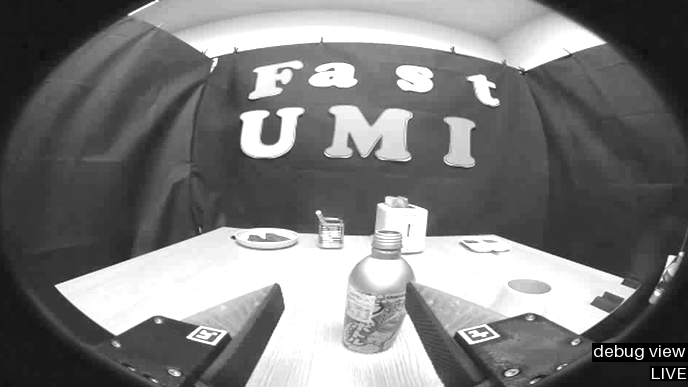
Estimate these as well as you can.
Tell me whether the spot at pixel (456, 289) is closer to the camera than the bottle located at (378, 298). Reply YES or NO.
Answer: NO.
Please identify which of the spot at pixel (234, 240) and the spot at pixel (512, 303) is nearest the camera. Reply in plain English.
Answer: The spot at pixel (512, 303) is closer.
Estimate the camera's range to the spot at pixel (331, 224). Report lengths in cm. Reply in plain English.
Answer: Roughly 67.4 centimeters.
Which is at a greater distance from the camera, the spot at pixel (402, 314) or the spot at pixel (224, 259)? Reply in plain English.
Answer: I think the spot at pixel (224, 259).
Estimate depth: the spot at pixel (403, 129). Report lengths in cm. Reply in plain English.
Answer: Roughly 90.1 centimeters from the viewpoint.
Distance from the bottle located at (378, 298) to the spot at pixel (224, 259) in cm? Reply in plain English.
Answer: It's about 45.6 centimeters.
